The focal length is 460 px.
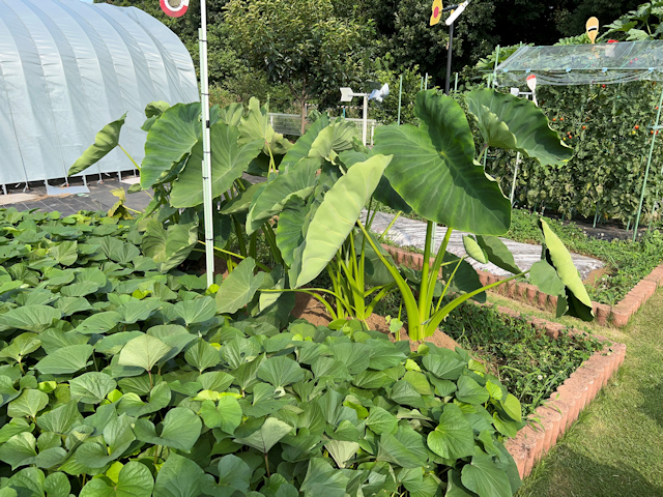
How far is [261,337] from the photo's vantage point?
1570 mm

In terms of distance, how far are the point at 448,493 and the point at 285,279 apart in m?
1.18

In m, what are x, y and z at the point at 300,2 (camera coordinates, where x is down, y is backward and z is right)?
(-6.12, -11.43, -0.76)

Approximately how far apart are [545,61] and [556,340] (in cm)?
366

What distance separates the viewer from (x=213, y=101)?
15.4 m

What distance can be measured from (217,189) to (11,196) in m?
5.58

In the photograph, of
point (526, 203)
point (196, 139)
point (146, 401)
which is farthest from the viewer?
point (526, 203)

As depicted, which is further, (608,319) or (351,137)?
(608,319)

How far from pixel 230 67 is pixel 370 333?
69.6 feet

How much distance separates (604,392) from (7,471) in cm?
247

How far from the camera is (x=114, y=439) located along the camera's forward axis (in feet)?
3.30

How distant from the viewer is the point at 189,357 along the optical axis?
1.32 meters

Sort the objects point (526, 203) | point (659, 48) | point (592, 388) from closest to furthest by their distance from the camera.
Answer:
1. point (592, 388)
2. point (659, 48)
3. point (526, 203)

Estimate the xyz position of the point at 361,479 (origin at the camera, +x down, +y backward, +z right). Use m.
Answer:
(0.55, -1.09, 0.07)

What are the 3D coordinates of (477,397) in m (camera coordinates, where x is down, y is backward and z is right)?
(0.47, -1.46, 0.46)

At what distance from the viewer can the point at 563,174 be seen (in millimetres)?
5164

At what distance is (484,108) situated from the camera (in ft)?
6.05

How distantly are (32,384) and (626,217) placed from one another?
539cm

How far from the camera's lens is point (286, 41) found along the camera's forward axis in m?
11.6

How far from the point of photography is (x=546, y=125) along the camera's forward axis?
2.08 meters

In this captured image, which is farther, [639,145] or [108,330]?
[639,145]

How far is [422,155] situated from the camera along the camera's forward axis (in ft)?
6.42

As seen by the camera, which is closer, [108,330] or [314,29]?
[108,330]
